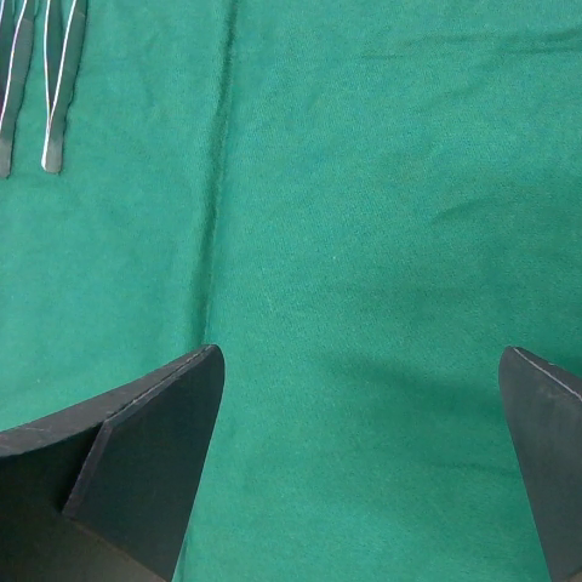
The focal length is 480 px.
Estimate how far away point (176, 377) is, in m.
0.12
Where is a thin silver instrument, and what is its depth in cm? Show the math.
Position in the image: (63, 45)
Opposite edges: (45, 169), (64, 30)
Apparent size = √((64 - 45)² + (169 - 30)²) = 140 px
Physical size ≈ 8.2 cm
Depth = focal length × physical size / apparent size = 480 × 8.2 / 140 = 28.1 cm
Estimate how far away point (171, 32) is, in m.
0.25
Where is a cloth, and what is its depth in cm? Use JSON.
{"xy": [367, 197], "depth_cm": 22.2}
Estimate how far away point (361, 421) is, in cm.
22.5
